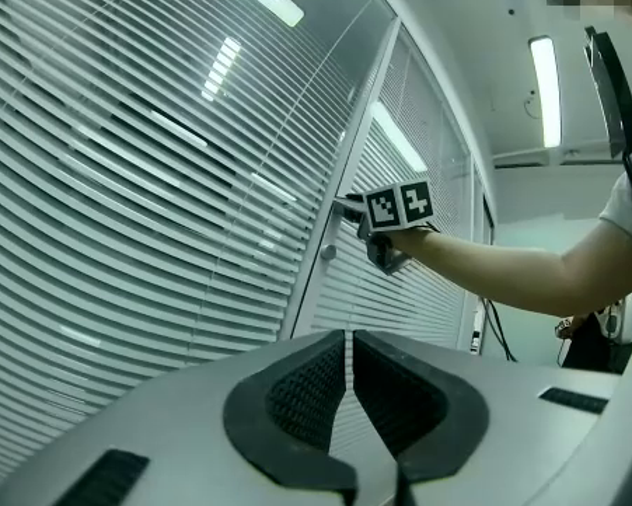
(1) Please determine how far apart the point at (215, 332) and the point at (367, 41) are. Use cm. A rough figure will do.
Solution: approx. 97 centimetres
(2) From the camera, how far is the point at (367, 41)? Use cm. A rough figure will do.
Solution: approx. 53 centimetres
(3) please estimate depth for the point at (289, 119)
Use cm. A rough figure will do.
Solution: approx. 39 centimetres
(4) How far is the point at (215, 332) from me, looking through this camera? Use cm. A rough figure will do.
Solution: approx. 33 centimetres
